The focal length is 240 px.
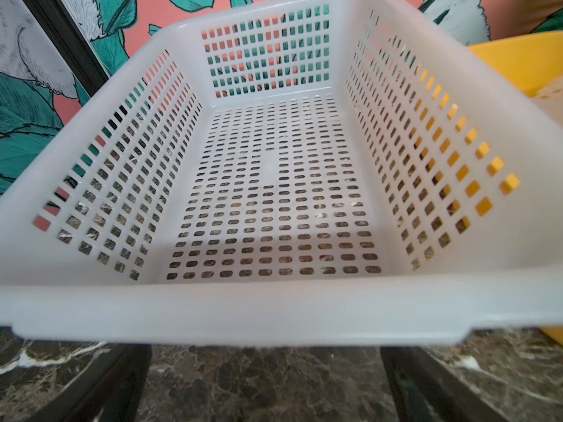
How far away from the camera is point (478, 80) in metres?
0.121

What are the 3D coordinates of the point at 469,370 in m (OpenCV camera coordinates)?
(0.104, 0.083, 0.143)

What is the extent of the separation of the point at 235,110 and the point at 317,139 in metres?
0.136

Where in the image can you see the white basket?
[261, 313]

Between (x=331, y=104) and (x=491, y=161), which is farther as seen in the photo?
(x=331, y=104)

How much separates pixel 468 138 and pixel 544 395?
13.0cm

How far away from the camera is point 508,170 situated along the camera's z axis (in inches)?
4.10

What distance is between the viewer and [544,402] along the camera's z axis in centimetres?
13.3

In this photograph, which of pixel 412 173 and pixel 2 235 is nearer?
pixel 2 235

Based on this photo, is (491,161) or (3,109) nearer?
(491,161)

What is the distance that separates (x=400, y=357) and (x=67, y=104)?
487 mm

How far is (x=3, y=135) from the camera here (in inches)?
9.71

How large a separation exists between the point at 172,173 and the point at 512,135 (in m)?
0.246

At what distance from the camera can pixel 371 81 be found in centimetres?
22.6

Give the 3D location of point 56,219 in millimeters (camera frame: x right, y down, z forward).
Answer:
(-129, 5, 126)

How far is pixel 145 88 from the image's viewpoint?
0.696 feet

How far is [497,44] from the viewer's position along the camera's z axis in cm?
22.9

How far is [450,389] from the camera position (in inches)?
2.65
